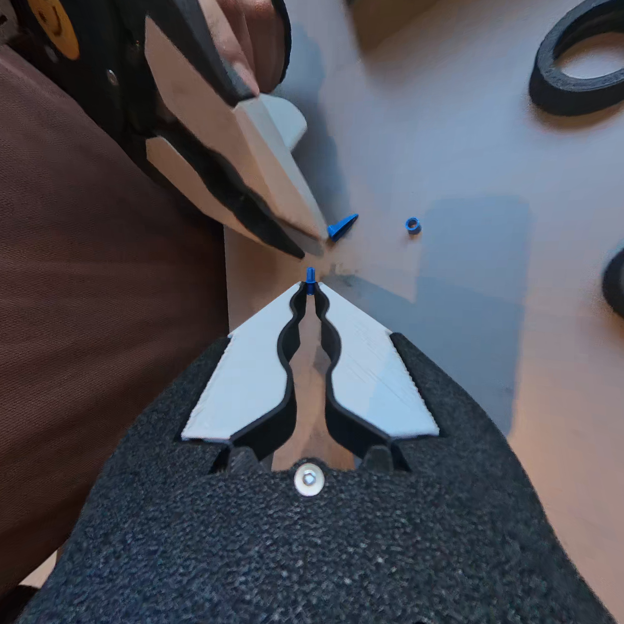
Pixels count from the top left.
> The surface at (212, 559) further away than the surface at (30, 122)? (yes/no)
No.
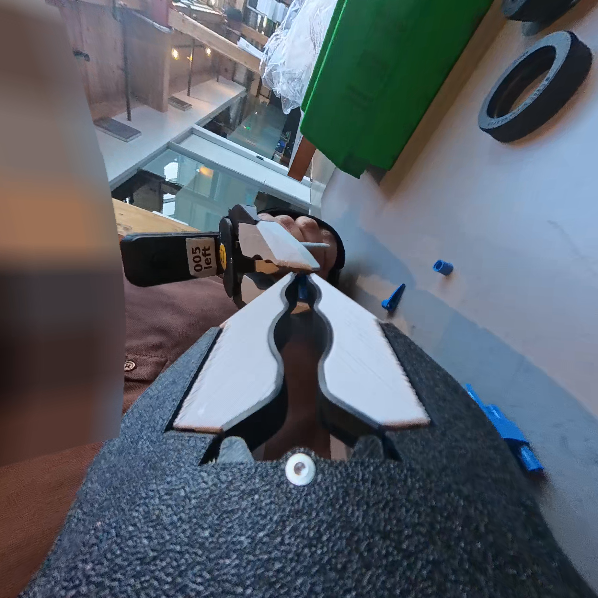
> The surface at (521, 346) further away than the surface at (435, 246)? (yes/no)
No.
